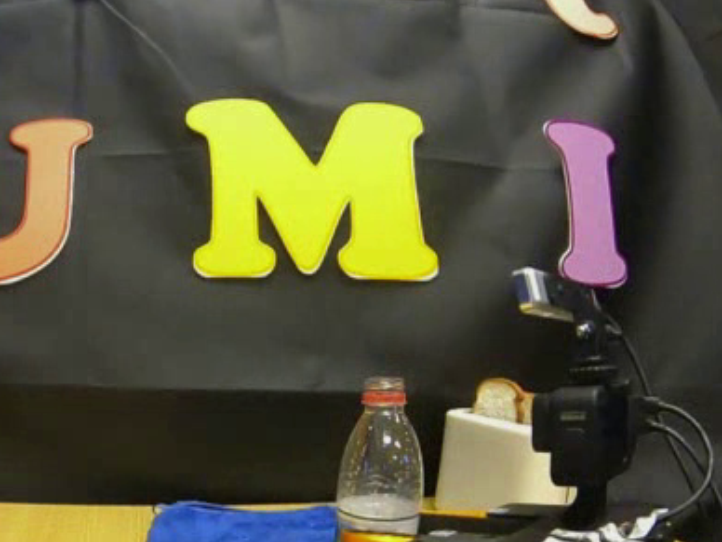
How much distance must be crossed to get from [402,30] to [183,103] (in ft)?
1.436

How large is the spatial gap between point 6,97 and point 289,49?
1.516 ft

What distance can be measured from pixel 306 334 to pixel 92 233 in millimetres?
329

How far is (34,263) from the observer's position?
2.354 feet

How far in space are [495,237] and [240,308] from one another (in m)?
0.413

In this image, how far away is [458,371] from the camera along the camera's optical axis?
83.2cm

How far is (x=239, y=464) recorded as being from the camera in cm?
71.9

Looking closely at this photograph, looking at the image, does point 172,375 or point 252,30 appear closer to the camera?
point 172,375

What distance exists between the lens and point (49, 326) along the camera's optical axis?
0.691 m

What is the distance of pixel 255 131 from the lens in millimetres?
861

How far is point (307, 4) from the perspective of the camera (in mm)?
977

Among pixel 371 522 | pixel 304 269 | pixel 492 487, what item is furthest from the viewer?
pixel 304 269

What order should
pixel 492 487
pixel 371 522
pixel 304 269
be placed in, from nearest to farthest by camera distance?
1. pixel 371 522
2. pixel 492 487
3. pixel 304 269

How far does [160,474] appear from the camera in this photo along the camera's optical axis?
68.7cm

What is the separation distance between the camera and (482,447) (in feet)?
2.261

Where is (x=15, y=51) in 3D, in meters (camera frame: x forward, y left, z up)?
(0.833, 0.511, 0.459)

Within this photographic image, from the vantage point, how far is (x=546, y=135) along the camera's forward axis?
3.295 feet

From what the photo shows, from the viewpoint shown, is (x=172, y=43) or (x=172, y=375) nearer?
(x=172, y=375)

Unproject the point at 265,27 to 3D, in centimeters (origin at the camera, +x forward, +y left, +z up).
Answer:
(93.8, 10.9, 47.0)

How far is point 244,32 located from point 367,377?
2.116 feet

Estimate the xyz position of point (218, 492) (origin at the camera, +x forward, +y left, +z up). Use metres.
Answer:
(0.705, 0.174, -0.325)

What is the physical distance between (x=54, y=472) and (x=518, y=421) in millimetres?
602
